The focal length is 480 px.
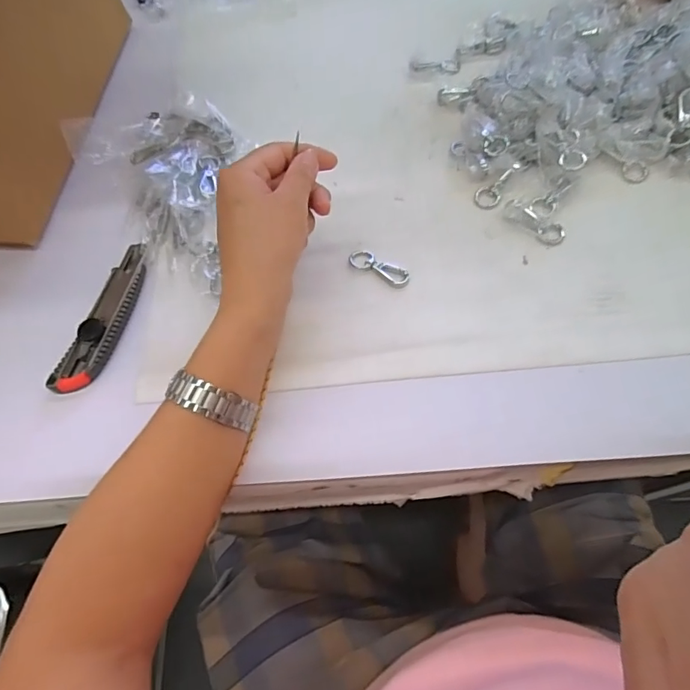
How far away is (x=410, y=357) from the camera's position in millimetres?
408

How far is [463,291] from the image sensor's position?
0.41m

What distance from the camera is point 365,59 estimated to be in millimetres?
539

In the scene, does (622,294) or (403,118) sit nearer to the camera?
(622,294)

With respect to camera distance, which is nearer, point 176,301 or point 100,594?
point 100,594

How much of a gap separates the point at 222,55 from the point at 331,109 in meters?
0.16

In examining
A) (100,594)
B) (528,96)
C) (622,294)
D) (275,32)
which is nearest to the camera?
(100,594)

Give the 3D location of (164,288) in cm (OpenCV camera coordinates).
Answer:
(-16.5, -5.1, 43.6)

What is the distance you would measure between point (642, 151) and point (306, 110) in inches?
13.38

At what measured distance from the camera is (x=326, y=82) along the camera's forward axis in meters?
0.54

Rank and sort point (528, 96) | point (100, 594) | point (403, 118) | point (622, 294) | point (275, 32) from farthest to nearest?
1. point (275, 32)
2. point (403, 118)
3. point (528, 96)
4. point (622, 294)
5. point (100, 594)

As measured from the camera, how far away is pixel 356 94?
0.53 meters

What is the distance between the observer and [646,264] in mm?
394

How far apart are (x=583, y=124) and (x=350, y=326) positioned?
289 millimetres

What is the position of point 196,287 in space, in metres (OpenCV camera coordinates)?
(-0.134, -0.052, 0.430)

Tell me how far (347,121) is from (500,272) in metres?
0.24

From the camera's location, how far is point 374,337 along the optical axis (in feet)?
1.35

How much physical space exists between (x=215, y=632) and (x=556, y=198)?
0.51m

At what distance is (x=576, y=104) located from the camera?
1.451 ft

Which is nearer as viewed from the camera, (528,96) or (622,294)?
(622,294)

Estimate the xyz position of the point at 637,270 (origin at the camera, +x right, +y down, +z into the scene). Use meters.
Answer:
(0.242, -0.061, 0.395)

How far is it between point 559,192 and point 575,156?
3.5 centimetres

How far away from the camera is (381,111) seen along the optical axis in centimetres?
51.6
